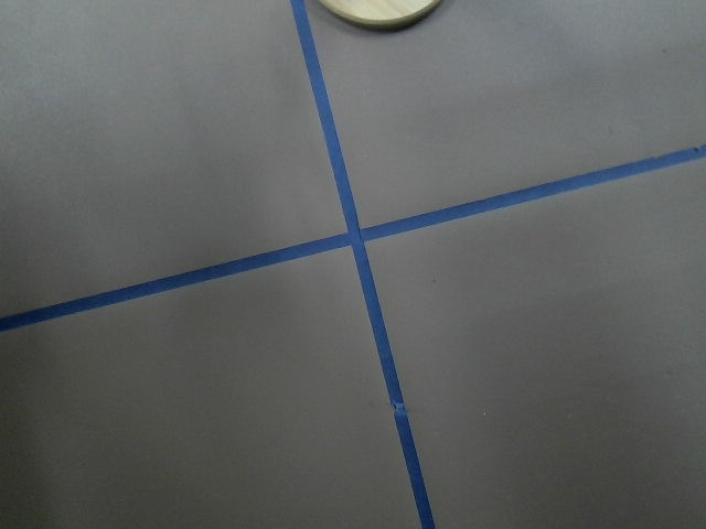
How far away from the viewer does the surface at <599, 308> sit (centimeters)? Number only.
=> 38.6
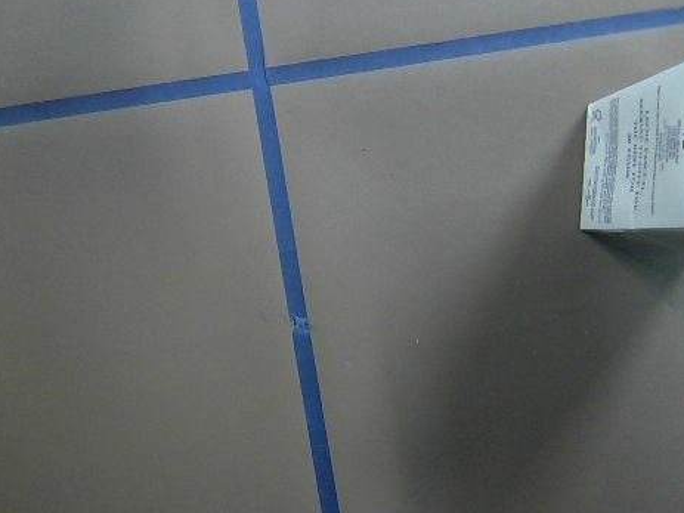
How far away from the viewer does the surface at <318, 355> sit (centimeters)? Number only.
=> 37.3
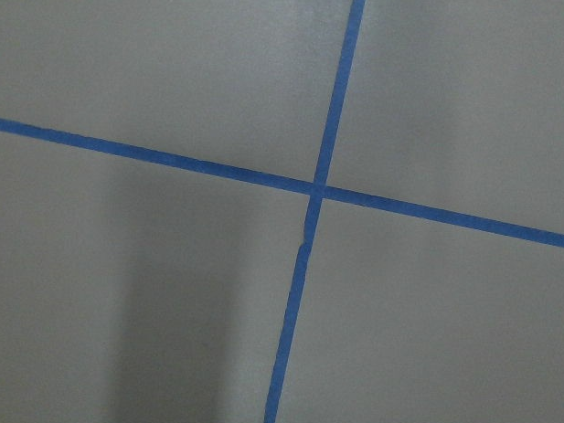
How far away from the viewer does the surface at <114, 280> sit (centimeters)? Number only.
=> 33.8
